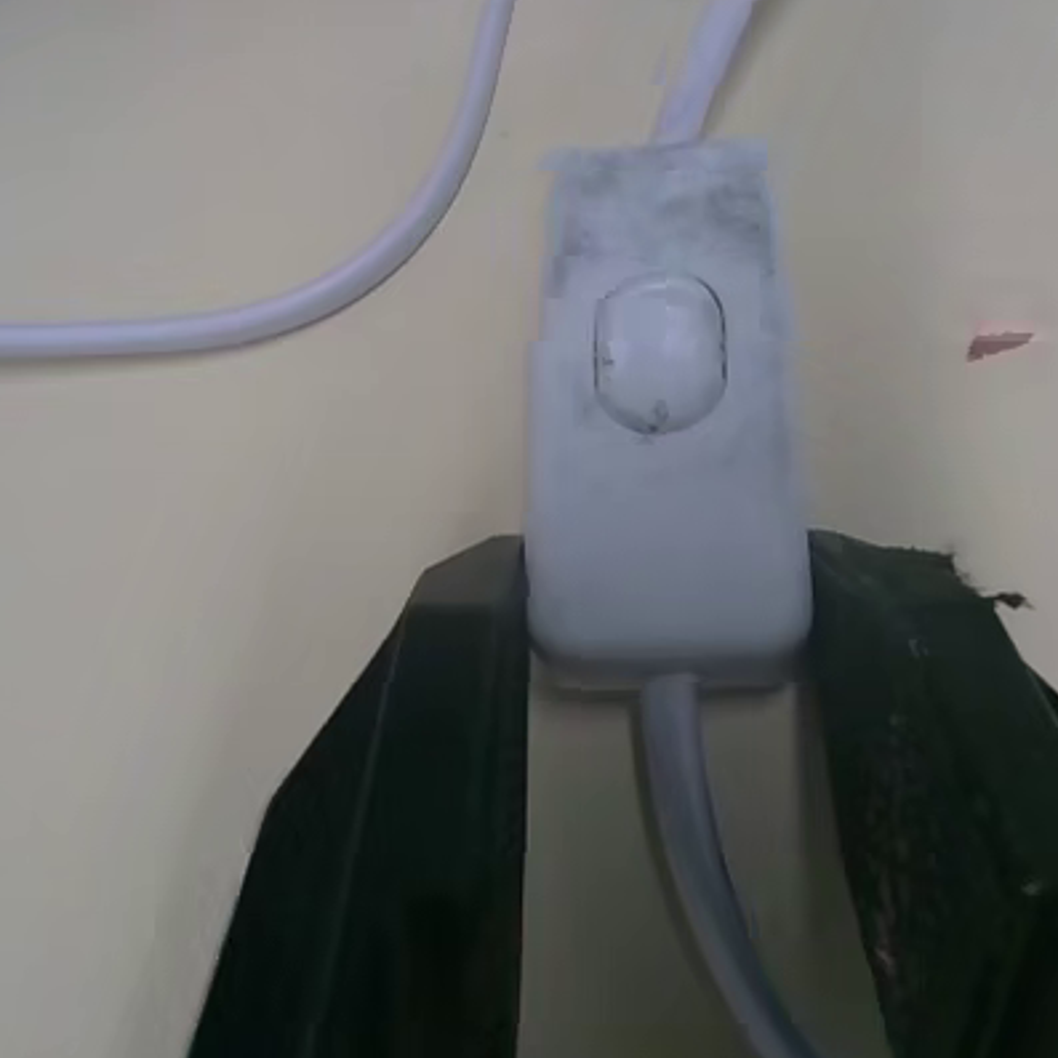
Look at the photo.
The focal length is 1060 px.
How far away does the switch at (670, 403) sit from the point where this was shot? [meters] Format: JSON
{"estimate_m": 0.100}

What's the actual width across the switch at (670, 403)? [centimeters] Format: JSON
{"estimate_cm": 1.3}

